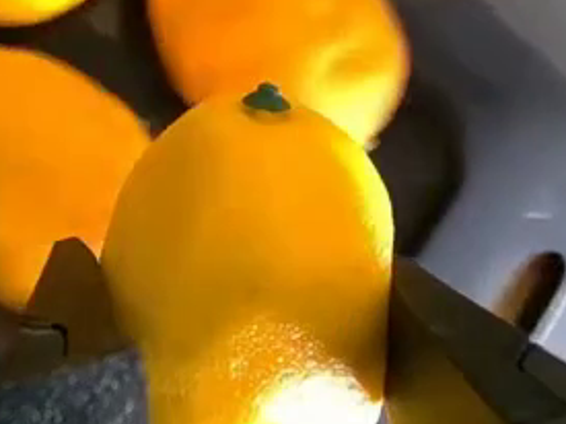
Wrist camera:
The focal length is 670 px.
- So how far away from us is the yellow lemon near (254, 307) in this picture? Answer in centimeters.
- About 8.3 centimeters
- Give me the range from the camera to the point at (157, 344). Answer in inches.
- About 3.3 inches
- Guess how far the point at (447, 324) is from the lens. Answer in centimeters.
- About 8.0 centimeters
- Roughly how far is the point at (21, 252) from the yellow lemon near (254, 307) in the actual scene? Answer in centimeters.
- About 7.3 centimeters
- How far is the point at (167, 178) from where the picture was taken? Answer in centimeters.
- About 8.6 centimeters
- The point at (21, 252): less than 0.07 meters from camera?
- No
